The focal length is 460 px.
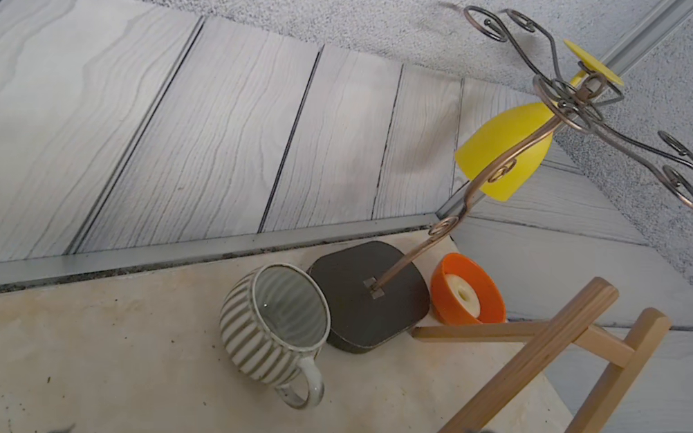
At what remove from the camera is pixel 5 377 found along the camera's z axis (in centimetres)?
31.2

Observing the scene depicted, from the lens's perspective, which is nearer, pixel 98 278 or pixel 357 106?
pixel 98 278

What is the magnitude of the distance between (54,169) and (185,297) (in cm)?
18.3

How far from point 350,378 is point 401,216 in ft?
1.089

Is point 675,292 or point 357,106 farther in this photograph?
point 675,292

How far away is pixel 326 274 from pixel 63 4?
0.400 meters

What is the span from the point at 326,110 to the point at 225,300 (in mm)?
203

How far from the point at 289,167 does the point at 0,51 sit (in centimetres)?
30.9

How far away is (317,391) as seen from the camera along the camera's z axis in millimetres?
413

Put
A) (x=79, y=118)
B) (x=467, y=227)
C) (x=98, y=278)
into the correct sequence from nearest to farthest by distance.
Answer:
(x=79, y=118) < (x=98, y=278) < (x=467, y=227)

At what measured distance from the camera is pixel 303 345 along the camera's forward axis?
0.432m

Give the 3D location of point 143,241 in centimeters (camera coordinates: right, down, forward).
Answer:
(-21.1, 2.6, 45.3)

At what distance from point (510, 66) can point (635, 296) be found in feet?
1.219

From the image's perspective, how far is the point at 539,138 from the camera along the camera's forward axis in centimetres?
47.9

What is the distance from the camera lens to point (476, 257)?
0.873 metres

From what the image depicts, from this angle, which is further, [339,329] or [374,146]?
[374,146]

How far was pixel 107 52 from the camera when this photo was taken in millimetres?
281

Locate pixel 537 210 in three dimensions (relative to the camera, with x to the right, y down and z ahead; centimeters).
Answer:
(29.3, -1.3, 81.5)

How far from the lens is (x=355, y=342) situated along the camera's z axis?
0.542 m

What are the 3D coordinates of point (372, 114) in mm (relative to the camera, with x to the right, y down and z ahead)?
(26, -108, 529)

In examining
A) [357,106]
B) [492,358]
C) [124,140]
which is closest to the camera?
[124,140]

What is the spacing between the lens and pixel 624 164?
76.7 centimetres

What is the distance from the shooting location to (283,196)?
1.793ft
